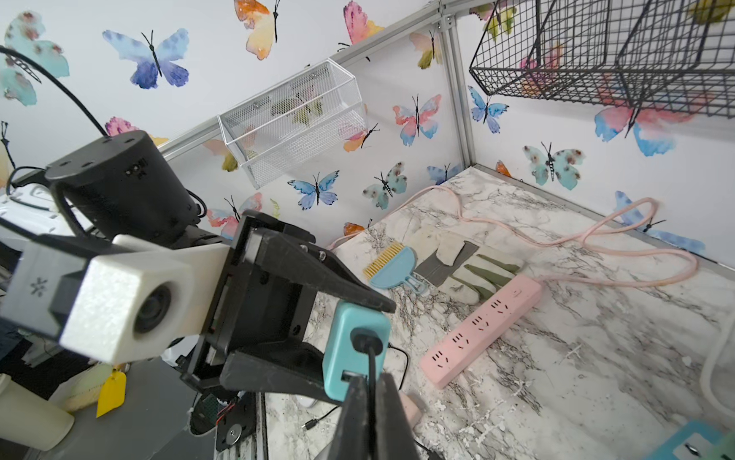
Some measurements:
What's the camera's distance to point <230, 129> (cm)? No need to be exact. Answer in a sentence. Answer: Seen from the camera, point <230, 129> lies at a depth of 59 centimetres.
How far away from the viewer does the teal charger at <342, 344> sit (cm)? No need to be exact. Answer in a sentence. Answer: From the viewpoint of this photo, the teal charger at <342, 344> is 12 centimetres away.
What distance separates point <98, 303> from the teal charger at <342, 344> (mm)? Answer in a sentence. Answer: The direct distance between point <98, 303> and the teal charger at <342, 344> works out to 85 millimetres.
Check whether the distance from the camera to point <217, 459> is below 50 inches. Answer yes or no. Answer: Yes
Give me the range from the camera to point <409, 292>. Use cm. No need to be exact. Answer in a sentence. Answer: The depth of point <409, 292> is 58 centimetres.
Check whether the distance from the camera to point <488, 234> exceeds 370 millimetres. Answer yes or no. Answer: Yes
